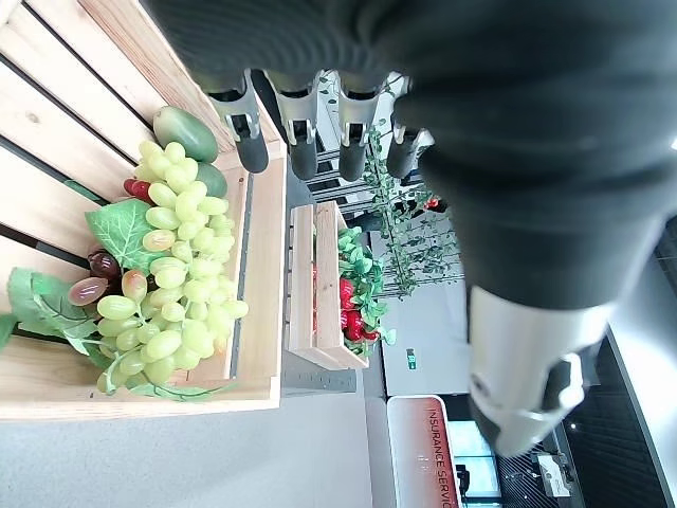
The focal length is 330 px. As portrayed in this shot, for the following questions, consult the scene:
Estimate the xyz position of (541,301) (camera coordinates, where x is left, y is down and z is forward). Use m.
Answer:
(-0.037, 0.005, 0.062)

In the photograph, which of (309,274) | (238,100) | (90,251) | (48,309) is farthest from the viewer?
(309,274)

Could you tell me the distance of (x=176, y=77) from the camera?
360 millimetres

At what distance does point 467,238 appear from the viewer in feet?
0.216

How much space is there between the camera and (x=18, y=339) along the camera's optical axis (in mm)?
211

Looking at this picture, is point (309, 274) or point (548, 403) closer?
point (548, 403)

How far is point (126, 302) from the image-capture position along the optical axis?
9.04 inches

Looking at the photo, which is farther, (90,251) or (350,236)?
(350,236)

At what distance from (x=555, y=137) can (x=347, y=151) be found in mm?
123

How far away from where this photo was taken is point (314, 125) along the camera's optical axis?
0.152m

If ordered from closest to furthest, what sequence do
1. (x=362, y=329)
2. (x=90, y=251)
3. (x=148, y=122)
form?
(x=90, y=251) < (x=148, y=122) < (x=362, y=329)

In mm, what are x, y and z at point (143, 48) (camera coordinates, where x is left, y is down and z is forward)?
(200, -223, 329)

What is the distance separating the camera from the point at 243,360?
0.335m

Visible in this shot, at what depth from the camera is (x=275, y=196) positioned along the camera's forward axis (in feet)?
1.429

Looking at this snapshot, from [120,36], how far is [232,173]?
0.570ft

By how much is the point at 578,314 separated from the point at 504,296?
0.013 meters

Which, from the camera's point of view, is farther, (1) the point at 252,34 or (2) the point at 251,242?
(2) the point at 251,242

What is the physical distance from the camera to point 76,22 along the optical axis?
28.9 cm

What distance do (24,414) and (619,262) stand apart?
0.611 feet

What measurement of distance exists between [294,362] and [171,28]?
62.9cm

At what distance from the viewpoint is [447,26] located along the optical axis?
4.7 centimetres

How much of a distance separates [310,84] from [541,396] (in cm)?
12.7

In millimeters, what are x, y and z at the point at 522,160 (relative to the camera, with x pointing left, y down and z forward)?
(-27, -17, 51)
